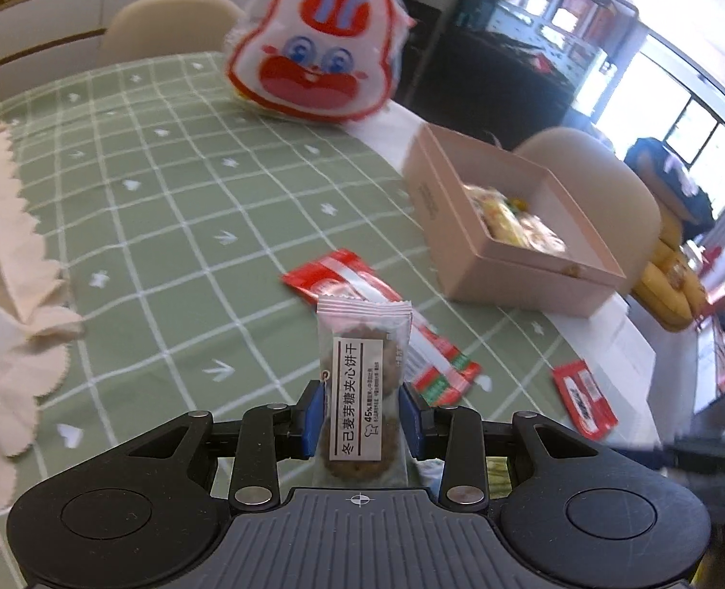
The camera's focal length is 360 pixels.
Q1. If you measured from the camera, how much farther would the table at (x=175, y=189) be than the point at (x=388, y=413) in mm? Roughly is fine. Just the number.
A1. 138

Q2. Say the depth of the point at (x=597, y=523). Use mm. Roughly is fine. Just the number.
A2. 44

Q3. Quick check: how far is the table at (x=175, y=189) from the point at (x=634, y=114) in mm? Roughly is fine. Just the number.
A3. 4600

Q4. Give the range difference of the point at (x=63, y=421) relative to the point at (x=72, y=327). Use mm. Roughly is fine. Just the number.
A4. -32

